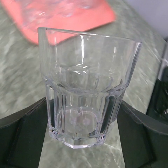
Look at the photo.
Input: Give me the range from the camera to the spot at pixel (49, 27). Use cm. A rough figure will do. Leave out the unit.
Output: 33
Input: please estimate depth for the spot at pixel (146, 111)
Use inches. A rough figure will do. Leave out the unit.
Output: 14
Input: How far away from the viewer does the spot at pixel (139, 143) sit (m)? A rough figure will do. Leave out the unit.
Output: 0.08
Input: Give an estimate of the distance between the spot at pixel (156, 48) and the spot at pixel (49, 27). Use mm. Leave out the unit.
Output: 407
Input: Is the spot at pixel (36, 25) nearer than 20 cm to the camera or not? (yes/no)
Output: no
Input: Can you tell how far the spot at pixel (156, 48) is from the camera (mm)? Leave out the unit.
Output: 515
